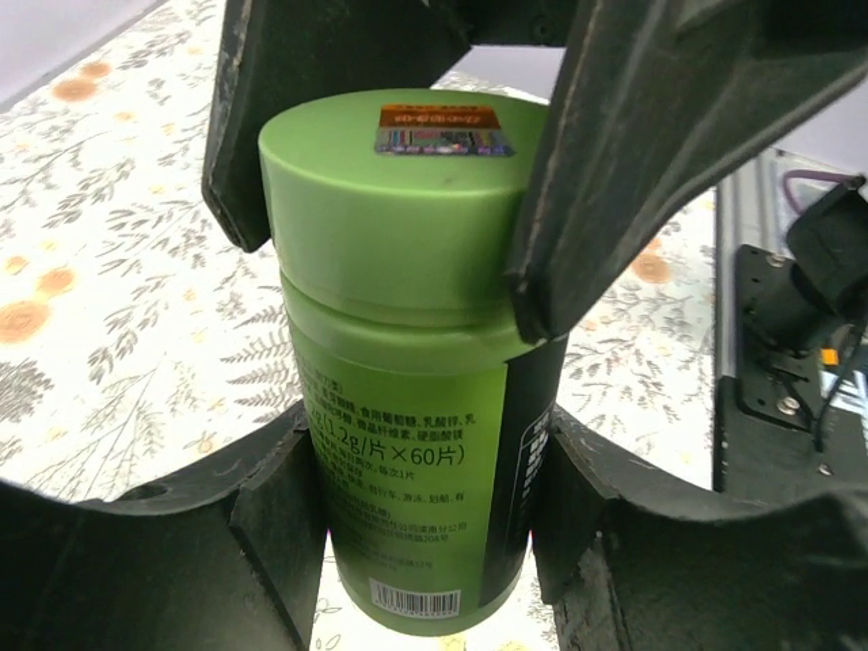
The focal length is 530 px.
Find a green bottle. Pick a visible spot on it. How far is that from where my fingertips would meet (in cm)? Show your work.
Where the fingertips would meet: pixel (429, 399), depth ≈ 14.9 cm
Green bottle: pixel (396, 186), depth ≈ 5.9 cm
Forward = object depth - fingertip depth = 5.9 - 14.9 = -9.0 cm
Right of the fingertips ≈ -0.2 cm
Down from the fingertips ≈ -3.5 cm
Total distance = sqrt(forward^2 + right^2 + down^2) = sqrt((-9.0)^2 + (-0.2)^2 + (-3.5)^2) = 9.7 cm
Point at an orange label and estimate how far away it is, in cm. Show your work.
Position in the image: (411, 115)
Edge pixels: (380, 116), (495, 116)
Apparent size = 495 - 380 = 115 px
Physical size ≈ 1.8 cm
Depth = focal length * physical size / apparent size = 530 * 1.8 / 115 = 8.3 cm
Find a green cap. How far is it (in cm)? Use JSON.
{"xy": [396, 238], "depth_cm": 6.1}
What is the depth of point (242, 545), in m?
0.073
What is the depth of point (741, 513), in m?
0.061
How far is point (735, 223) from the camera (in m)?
0.566
